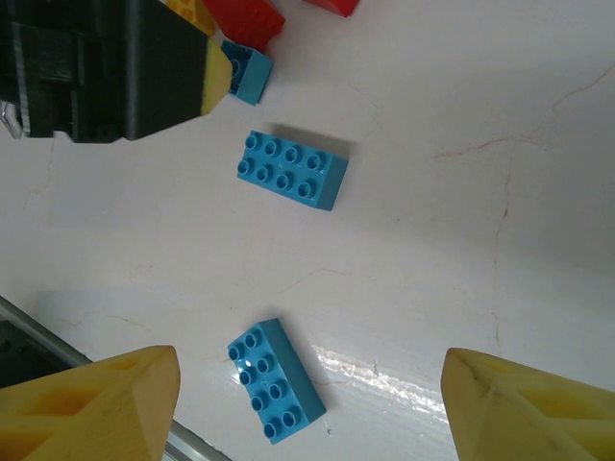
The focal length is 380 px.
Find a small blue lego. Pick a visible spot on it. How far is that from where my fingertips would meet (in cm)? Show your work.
Where the fingertips would meet: at (311, 365), depth ≈ 9.4 cm
Small blue lego: at (253, 66), depth ≈ 23.9 cm
Ahead = object depth − fingertip depth = 23.9 − 9.4 = 14.5 cm
Right of the fingertips ≈ -3.5 cm
Down from the fingertips ≈ -13.8 cm
Distance = √(ahead² + right² + down²) = √(14.5² + (-3.5)² + (-13.8)²) = 20.3 cm
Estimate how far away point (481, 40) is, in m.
0.185
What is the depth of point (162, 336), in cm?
30.1
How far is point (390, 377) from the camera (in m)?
0.200
